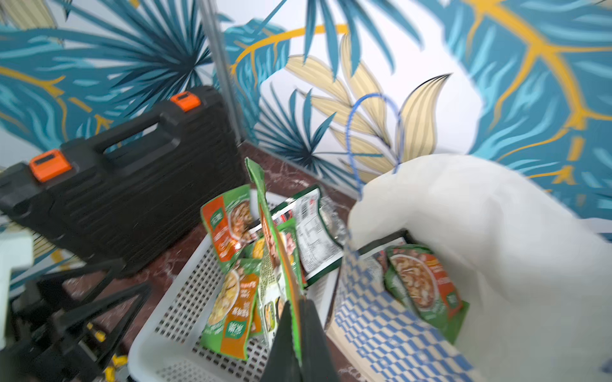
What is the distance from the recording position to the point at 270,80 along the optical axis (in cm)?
59.8

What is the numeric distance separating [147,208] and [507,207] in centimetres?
63.3

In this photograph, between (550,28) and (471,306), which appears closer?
(550,28)

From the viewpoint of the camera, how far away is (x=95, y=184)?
13.51 inches

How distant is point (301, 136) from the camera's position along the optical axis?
2.145ft

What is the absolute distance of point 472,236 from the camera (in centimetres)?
39.6

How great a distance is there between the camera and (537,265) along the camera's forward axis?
30.3 centimetres

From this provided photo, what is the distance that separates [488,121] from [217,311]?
589 mm

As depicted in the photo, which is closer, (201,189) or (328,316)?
(328,316)

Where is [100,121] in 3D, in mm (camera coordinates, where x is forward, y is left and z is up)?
(478, 445, 139)

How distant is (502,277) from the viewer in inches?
14.09

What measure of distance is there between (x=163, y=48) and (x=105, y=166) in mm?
337

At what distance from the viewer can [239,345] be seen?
35.2 centimetres

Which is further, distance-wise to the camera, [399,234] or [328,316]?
[399,234]

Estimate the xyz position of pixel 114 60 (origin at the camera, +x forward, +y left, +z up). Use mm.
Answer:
(456, 396, 253)

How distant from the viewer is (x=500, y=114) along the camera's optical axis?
1.174 feet

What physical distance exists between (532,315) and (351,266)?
0.913ft

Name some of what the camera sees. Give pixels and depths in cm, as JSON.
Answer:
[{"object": "orange-and-green packet", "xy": [421, 280], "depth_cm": 42.2}]
